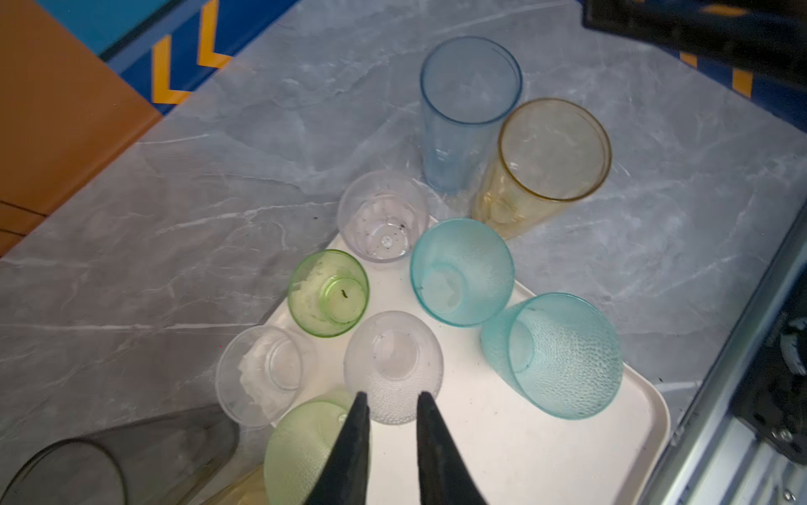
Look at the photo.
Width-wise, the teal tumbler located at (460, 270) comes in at 3.1 inches.
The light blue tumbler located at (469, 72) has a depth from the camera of 10.5 inches.
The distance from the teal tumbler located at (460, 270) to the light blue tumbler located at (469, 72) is 7.0 inches.
